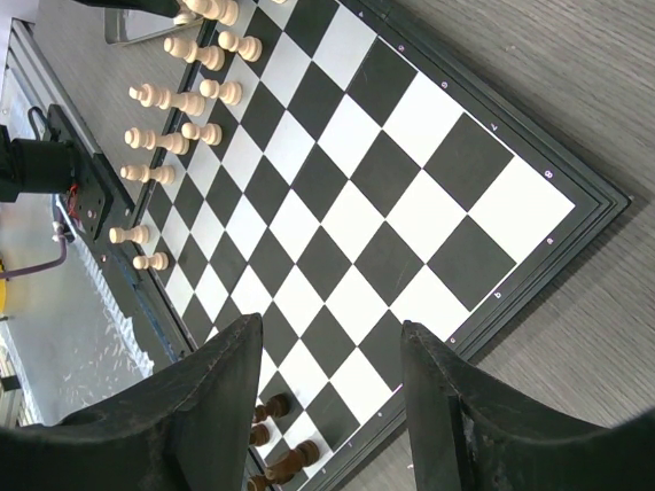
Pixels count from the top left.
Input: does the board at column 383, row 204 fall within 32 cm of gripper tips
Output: yes
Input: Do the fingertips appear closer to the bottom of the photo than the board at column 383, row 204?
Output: yes
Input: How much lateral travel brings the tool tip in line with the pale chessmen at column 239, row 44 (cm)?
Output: 6.3 to the left
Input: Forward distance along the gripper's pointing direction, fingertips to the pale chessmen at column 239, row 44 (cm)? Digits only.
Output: 24.4
